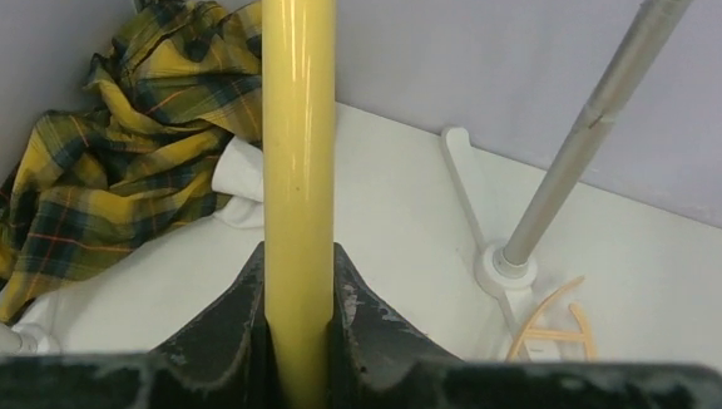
point-to-point distance the surface at (329,297)–the surface at (194,121) = 20.0 inches
the surface at (329,297) distance from viewpoint = 3.7 inches
depth at the surface at (563,290) = 22.6 inches
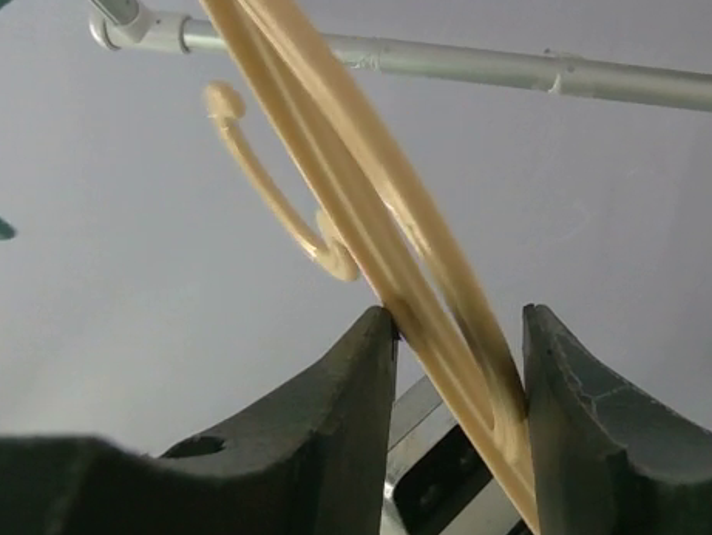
point-to-point distance the surface at (183,57)–the surface at (621,161) = 14.9 inches
the surface at (536,121) distance from viewpoint = 21.3 inches
depth at the surface at (578,64) = 15.5 inches
